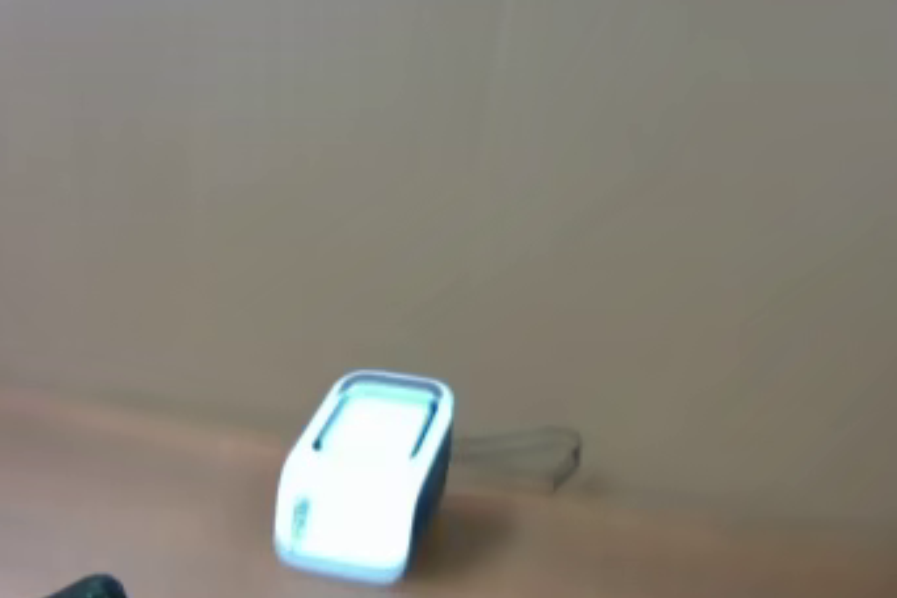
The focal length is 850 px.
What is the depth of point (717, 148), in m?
0.604
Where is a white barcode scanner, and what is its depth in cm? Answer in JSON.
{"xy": [363, 476], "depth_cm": 53.2}
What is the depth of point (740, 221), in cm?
61.1
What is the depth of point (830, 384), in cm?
62.2
